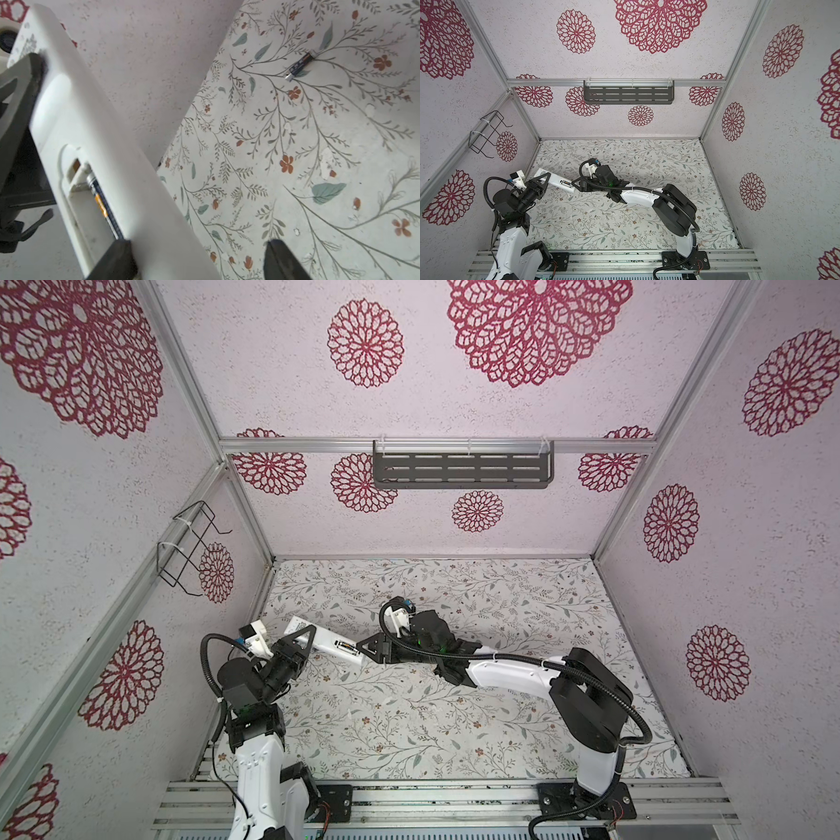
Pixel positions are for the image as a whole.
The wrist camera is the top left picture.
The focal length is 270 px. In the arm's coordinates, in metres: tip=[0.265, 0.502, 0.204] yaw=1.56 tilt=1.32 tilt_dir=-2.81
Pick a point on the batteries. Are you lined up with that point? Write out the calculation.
Batteries: at (101, 199)
Spot straight below the gripper: (196, 254)
Offset right in the picture ≈ -0.026 m
Offset up in the picture ≈ 0.020 m
Picture right, in the arm's axes = (cos(yaw), sin(yaw)) = (cos(1.56), sin(1.56)) = (0.011, 1.000)
Picture up, in the arm's axes = (-sin(yaw), cos(yaw)) = (-1.000, 0.011)
Move = offset right × picture right + offset up × picture up = -0.026 × (0.011, 1.000) + 0.020 × (-1.000, 0.011) = (-0.020, -0.026) m
New position = tip + move = (0.265, 0.502) + (-0.020, -0.026) = (0.245, 0.476) m
Length of the move = √((-0.020)² + (-0.026)²) = 0.033 m
Lined up (within 0.02 m)? 0.033 ≥ 0.02, so no
